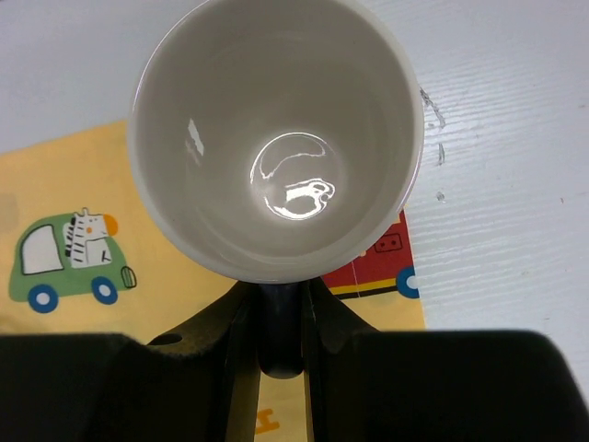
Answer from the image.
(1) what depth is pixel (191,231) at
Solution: The depth is 11.5 centimetres.
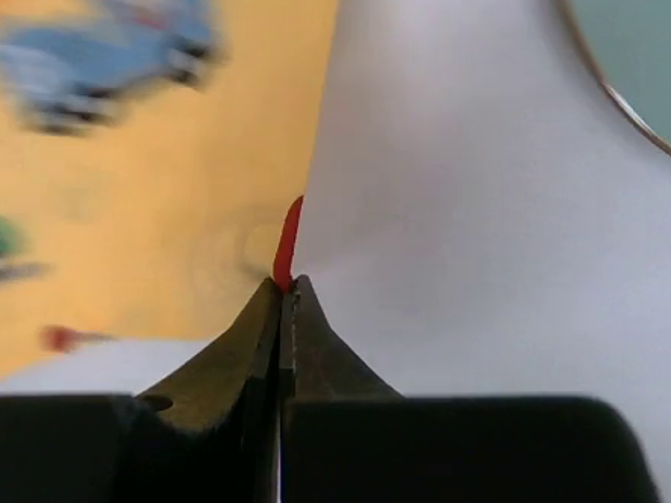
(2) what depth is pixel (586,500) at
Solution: The depth is 3.1 centimetres.
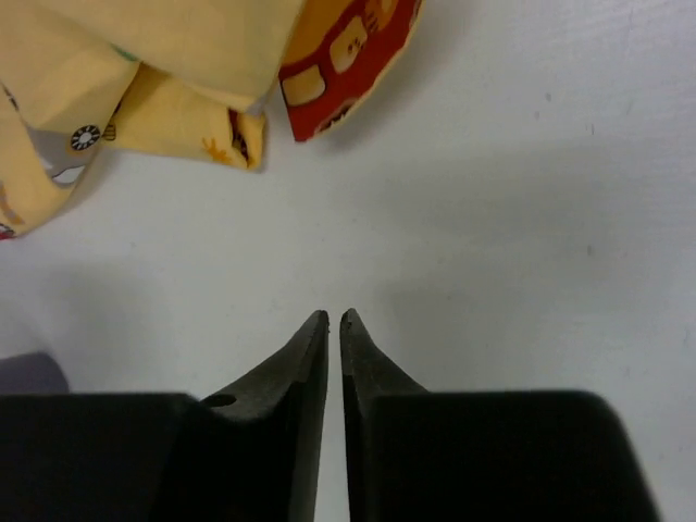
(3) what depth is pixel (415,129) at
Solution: The depth is 17.4 centimetres.
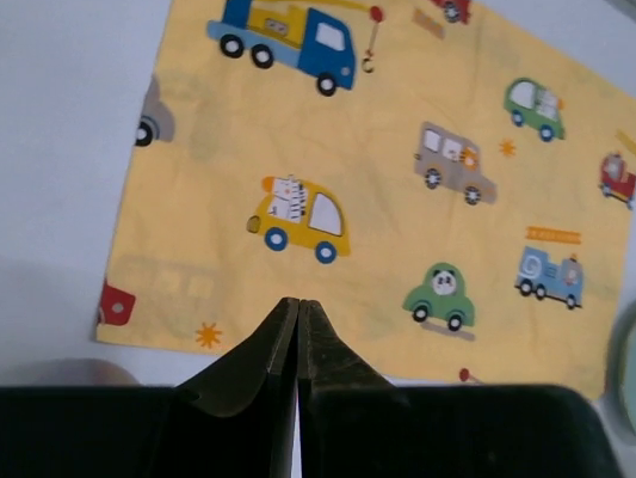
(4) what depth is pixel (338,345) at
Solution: The depth is 10.0 centimetres.
